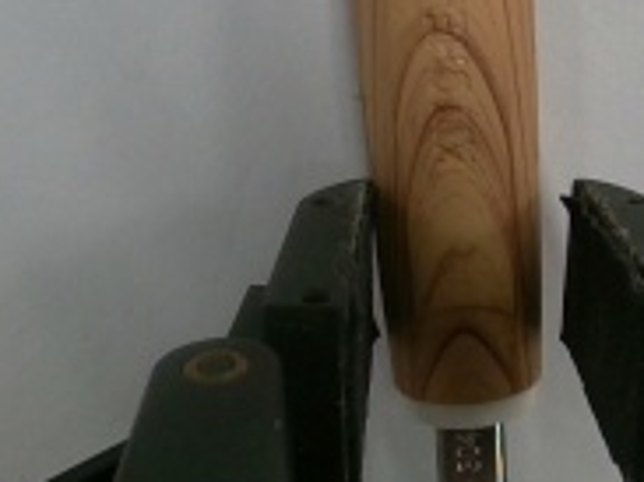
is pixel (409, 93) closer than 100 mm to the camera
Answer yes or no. yes
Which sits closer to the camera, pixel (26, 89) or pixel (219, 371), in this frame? pixel (219, 371)
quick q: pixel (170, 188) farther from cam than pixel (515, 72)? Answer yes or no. yes
